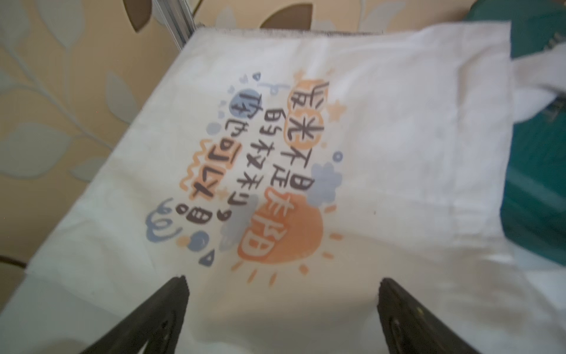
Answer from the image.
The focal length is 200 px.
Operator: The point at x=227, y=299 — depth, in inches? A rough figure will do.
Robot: 5 in
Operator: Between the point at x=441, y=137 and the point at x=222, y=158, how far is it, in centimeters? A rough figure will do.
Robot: 20 cm
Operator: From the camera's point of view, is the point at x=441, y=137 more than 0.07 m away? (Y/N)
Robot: Y
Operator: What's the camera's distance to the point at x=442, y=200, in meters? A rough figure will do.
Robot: 0.16 m
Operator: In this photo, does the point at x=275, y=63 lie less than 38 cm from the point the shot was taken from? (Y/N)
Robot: Y
